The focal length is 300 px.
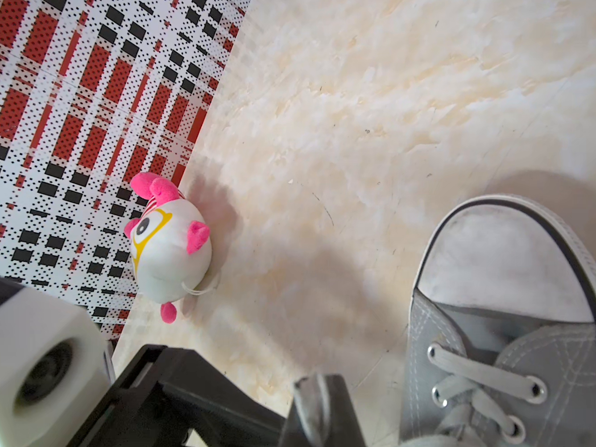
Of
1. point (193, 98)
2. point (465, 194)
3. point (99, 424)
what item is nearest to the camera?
point (99, 424)

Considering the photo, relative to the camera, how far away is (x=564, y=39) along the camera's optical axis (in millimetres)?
168

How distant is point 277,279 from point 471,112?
0.683ft

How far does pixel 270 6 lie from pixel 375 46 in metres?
0.313

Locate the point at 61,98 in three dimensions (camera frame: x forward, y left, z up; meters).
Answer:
(0.511, 0.378, 0.187)

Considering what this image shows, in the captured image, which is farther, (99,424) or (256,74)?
(256,74)

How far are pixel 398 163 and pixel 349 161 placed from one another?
0.051m

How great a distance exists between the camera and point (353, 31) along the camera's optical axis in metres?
0.320

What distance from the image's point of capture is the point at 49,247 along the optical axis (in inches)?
21.67

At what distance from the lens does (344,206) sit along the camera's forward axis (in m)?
0.258

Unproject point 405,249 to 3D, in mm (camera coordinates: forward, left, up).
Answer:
(205, -76, -17)

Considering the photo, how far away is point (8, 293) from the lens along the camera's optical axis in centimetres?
9.7

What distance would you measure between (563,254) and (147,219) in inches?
15.45

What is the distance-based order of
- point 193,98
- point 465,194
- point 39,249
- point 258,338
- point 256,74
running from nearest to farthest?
point 465,194 → point 258,338 → point 256,74 → point 39,249 → point 193,98

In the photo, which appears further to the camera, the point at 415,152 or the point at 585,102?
the point at 415,152

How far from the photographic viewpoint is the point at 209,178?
48.8cm

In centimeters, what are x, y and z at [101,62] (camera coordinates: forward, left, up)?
(52.9, 32.7, 25.0)

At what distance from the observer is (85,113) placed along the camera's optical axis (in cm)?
53.5

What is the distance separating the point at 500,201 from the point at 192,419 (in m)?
0.188

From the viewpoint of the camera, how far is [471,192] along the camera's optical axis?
183mm

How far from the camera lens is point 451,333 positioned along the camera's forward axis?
0.130 m

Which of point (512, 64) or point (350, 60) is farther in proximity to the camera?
point (350, 60)

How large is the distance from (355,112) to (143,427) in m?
0.263
